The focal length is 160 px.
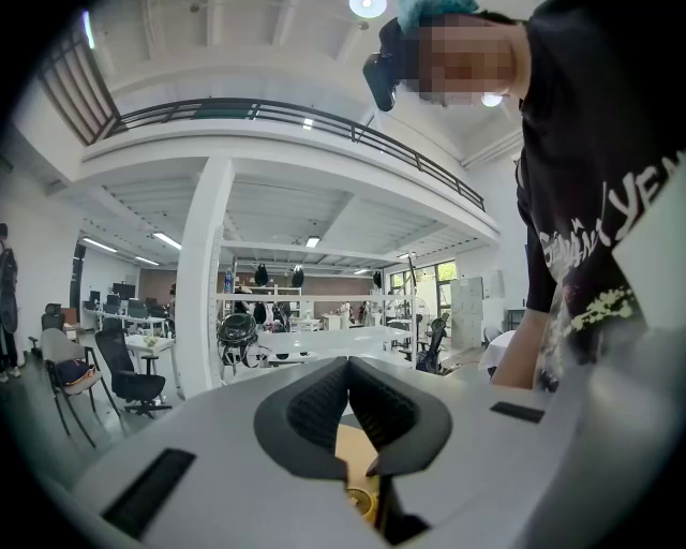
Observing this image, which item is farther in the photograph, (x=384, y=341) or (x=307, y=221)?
(x=307, y=221)

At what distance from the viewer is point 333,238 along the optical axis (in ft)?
12.62

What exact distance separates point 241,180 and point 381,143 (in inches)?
84.16

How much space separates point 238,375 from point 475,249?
5649 millimetres

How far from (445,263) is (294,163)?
209.72 inches

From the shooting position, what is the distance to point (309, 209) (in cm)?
260.8

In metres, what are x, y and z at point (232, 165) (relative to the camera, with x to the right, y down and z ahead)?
(-1.074, -1.050, 1.178)

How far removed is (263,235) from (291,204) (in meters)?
1.49

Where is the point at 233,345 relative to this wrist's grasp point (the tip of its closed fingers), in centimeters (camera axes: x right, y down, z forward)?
(-87.7, 48.9, 94.5)

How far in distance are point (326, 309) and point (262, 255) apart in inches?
201.05

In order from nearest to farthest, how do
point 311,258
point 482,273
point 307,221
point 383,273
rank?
point 311,258
point 383,273
point 307,221
point 482,273

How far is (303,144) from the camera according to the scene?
4.515ft

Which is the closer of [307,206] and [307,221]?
[307,206]

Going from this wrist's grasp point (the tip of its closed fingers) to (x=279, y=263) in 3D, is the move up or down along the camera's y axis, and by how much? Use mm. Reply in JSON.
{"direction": "up", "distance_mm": 205}

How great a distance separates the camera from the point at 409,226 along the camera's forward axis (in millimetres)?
3291

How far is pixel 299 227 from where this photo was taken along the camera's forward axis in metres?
3.22

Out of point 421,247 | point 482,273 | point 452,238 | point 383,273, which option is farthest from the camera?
point 421,247

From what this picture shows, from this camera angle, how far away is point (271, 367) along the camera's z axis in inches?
69.29

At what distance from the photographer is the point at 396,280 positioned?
23.311ft

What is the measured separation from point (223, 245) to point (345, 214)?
1910mm

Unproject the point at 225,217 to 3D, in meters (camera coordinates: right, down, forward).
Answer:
(-2.162, -1.066, 2.449)

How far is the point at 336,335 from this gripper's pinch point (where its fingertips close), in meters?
1.77

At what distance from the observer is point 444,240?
4.05 meters

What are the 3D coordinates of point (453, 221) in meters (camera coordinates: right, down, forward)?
(1.864, -0.939, 2.404)

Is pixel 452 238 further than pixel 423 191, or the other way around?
pixel 452 238

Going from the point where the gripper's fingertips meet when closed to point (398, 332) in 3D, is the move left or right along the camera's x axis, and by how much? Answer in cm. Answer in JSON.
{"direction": "right", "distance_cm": 62.8}

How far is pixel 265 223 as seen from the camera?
2.93 m
